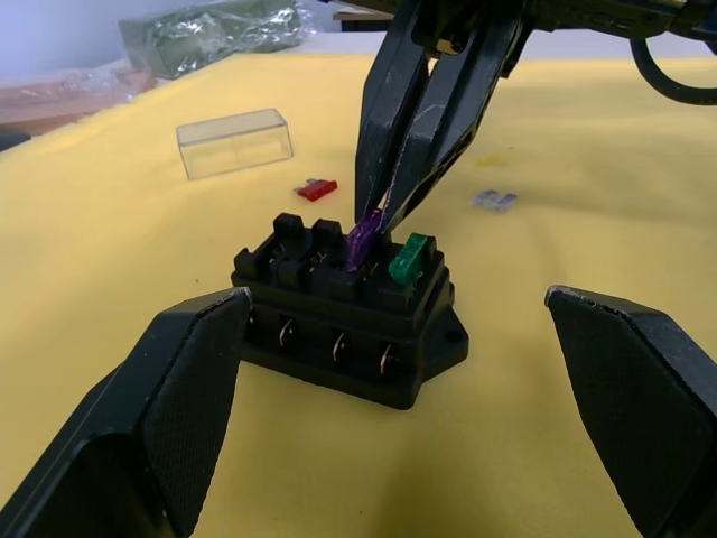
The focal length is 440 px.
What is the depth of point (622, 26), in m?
0.13
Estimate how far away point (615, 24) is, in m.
0.13
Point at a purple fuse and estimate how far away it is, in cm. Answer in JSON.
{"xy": [362, 238], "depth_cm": 13.1}
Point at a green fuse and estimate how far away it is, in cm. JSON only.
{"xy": [407, 266], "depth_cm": 12.3}
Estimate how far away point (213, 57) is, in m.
0.58
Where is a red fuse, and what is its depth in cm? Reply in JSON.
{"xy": [317, 189], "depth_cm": 23.7}
